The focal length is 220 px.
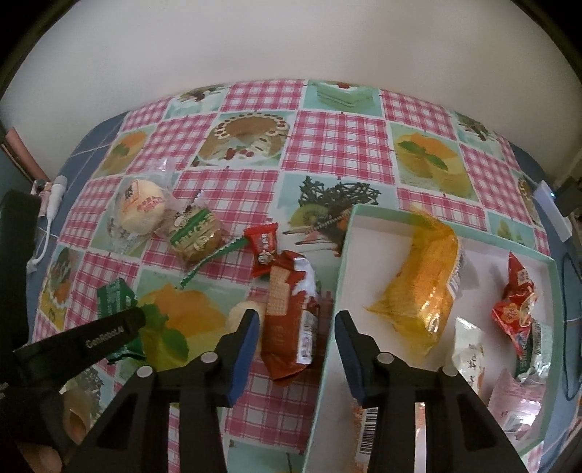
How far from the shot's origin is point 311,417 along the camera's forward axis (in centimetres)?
13.0

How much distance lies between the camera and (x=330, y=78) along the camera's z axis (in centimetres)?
29.2

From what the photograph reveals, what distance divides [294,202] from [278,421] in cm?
18.4

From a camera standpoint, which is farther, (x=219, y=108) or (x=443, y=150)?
(x=219, y=108)

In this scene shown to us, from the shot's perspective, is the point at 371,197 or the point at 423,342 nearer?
the point at 423,342

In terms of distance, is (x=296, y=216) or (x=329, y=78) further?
(x=329, y=78)

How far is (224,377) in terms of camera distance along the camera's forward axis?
0.067 meters

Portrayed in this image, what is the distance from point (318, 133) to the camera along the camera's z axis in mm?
243

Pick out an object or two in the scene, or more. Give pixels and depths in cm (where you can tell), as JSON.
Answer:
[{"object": "brown-red wafer packet", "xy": [291, 317], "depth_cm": 12.1}, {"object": "teal-rimmed box", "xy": [342, 255]}, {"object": "yellow bag", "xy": [422, 280], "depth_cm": 12.1}, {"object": "red packet", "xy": [517, 298]}]

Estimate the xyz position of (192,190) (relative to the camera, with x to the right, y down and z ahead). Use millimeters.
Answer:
(-111, -71, 219)

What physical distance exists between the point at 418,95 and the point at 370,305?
37.5cm

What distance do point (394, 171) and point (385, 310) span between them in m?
0.164

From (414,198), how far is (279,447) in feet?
0.834

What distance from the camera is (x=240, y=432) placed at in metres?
0.125

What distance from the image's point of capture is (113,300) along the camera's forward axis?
0.144 m

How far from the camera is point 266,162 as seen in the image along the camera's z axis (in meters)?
0.226

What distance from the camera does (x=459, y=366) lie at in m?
0.104

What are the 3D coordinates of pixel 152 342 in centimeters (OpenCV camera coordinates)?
(-12.2, 7.5, 15.4)
